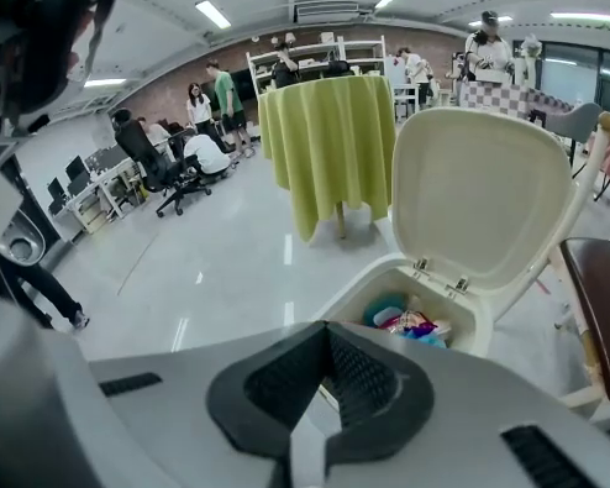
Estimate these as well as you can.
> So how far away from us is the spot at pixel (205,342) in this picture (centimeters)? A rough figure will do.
approx. 71 centimetres
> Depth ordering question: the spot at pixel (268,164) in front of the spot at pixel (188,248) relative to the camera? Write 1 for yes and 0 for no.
0
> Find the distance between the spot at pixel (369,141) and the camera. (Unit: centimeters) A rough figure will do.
approx. 64 centimetres
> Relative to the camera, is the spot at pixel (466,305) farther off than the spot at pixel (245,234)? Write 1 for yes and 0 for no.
0
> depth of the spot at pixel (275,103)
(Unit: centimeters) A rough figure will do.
approx. 62 centimetres
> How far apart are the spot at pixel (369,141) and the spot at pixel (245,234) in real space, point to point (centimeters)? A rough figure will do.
approx. 94 centimetres
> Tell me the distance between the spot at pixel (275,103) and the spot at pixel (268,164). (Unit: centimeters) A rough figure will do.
approx. 184 centimetres
